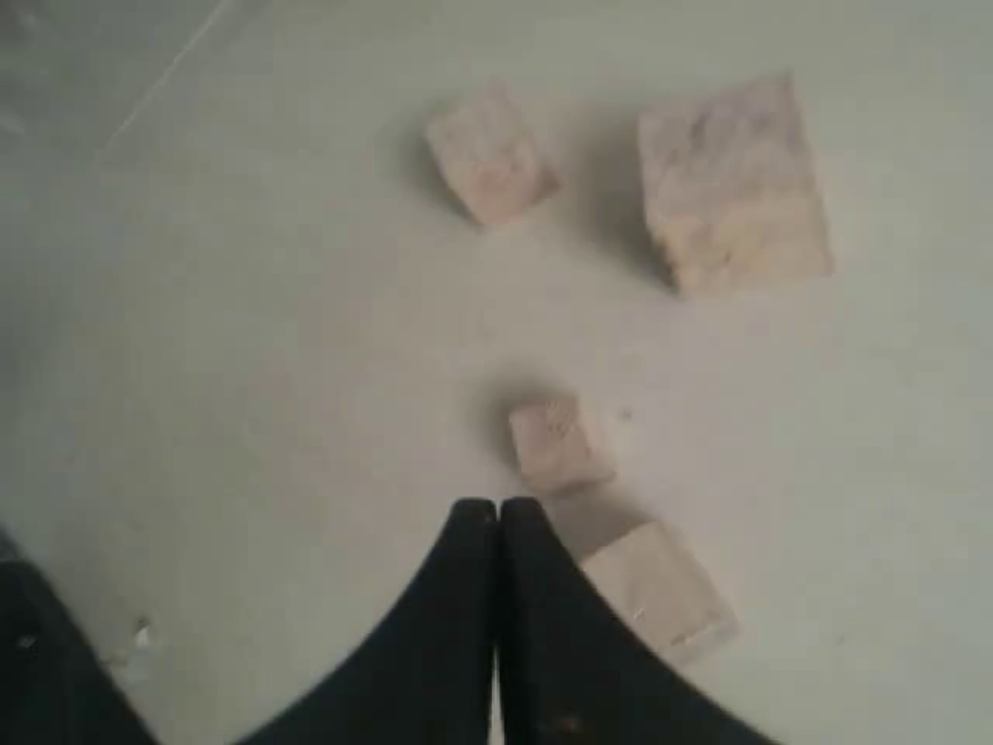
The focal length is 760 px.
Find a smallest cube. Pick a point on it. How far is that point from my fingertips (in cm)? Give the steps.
Where the fingertips would meet: at (491, 547), depth ≈ 12.0 cm
Smallest cube: at (563, 453), depth ≈ 37.7 cm
Forward = object depth - fingertip depth = 37.7 - 12.0 = 25.7 cm
Right of the fingertips ≈ 3.5 cm
Down from the fingertips ≈ 2.2 cm
Straight-line distance = √(forward² + right² + down²) = √(25.7² + 3.5² + 2.2²) = 26.0 cm
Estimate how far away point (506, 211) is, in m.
0.511
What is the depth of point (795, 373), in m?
0.384
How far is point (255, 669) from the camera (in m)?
0.469
